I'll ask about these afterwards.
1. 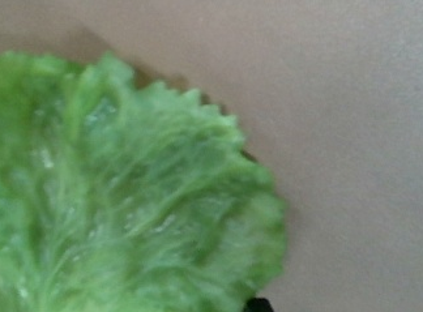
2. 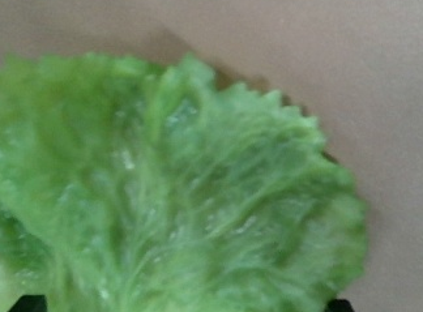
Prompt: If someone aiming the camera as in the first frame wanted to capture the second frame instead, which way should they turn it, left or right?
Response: left

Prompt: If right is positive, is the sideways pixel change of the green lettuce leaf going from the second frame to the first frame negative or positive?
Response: negative

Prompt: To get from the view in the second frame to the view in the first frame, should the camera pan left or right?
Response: right

